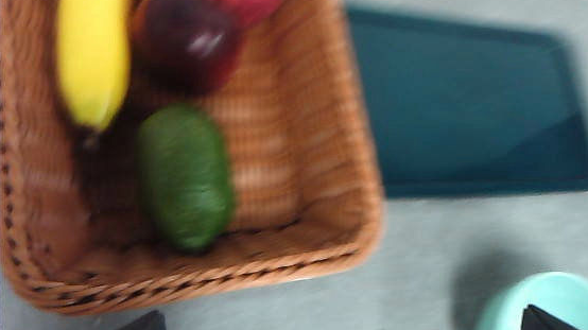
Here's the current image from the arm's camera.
Figure out the length of the dark green avocado @ (188, 175).
86 mm
Would the dark green avocado @ (188, 175) go between two walls 30 mm apart? Answer yes or no.
no
Estimate how far the dark green avocado @ (188, 175) lies from the banana @ (91, 30) in the physical scene.
96 mm
Report the depth value at the brown wicker basket @ (357, 188).
295 mm
From where this photo was taken, how far away is the maroon fruit @ (190, 36)?
268 mm
